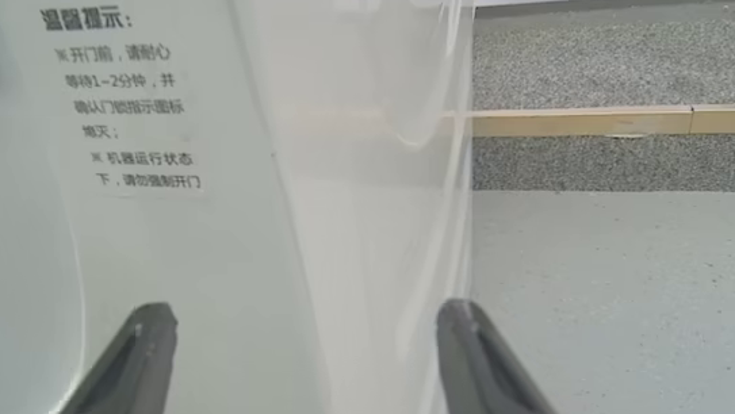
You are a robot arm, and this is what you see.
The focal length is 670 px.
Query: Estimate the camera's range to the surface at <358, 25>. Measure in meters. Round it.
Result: 0.21 metres.
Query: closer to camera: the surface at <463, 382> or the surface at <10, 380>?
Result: The surface at <463, 382>.
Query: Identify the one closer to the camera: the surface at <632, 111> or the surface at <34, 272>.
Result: The surface at <34, 272>.
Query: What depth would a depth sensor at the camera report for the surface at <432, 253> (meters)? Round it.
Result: 0.40 metres.
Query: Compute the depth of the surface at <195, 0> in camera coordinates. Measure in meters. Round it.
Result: 0.13 metres.
